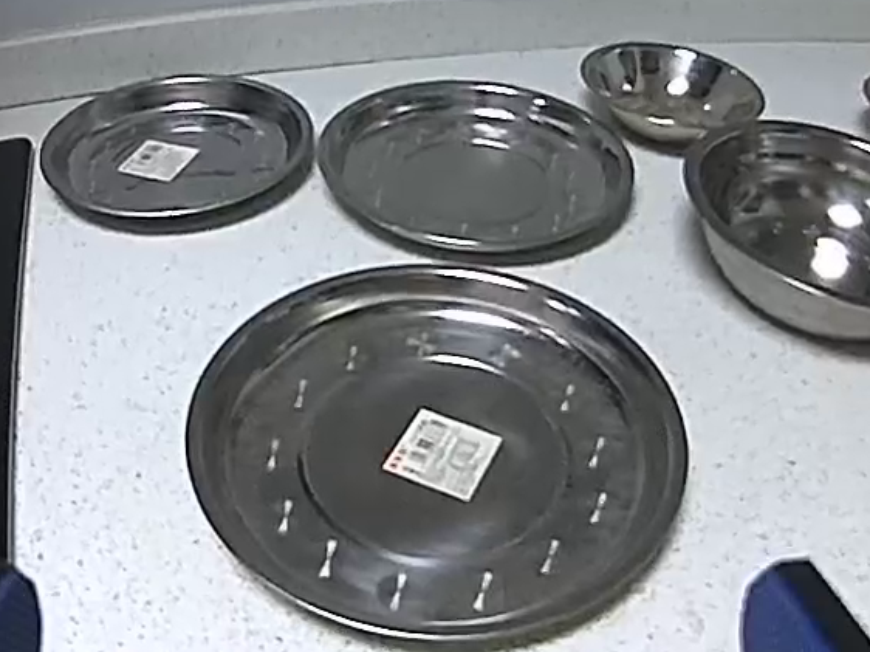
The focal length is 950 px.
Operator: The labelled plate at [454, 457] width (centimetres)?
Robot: 20.5
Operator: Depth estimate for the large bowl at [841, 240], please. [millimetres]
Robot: 517
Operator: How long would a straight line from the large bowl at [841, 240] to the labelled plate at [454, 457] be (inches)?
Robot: 11.2
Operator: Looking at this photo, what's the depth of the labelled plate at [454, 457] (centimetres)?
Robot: 39.3
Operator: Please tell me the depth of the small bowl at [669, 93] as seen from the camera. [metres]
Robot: 0.625
